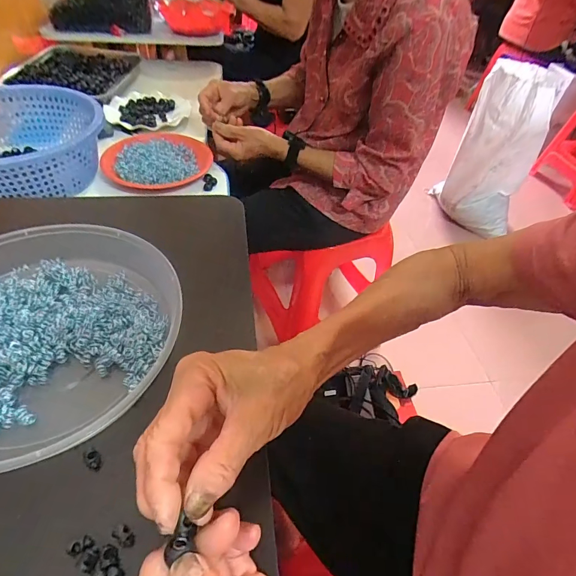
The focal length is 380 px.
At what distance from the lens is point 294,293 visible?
1085mm

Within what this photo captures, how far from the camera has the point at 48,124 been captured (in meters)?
0.732

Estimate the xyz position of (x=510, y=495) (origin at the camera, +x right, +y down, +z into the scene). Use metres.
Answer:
(0.164, 0.153, 0.277)

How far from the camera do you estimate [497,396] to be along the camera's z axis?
1216 millimetres

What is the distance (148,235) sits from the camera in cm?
53.1

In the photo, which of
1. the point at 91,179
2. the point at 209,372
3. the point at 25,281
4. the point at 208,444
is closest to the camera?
the point at 209,372

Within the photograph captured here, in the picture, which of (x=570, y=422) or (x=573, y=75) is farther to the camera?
(x=573, y=75)

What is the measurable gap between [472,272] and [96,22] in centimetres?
129.1

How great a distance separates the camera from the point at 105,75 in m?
0.930

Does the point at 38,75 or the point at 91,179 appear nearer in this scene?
the point at 91,179

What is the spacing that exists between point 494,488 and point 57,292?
41.8cm

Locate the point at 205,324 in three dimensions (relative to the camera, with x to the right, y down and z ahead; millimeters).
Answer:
(-136, 61, 617)

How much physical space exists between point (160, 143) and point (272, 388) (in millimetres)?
685

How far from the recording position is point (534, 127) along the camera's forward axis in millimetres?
1362

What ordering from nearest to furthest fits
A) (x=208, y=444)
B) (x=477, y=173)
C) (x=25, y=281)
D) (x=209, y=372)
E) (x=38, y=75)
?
(x=209, y=372)
(x=208, y=444)
(x=25, y=281)
(x=38, y=75)
(x=477, y=173)

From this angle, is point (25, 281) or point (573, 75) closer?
point (25, 281)

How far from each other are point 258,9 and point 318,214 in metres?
0.984

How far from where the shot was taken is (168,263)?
1.138 feet

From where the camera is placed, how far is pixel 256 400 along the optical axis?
8.34 inches

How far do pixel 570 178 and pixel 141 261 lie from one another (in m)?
2.565

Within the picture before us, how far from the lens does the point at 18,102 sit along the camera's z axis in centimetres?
70.3

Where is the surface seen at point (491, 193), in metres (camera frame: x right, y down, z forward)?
(0.878, -0.410, 1.621)

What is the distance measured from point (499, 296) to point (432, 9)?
0.413 m
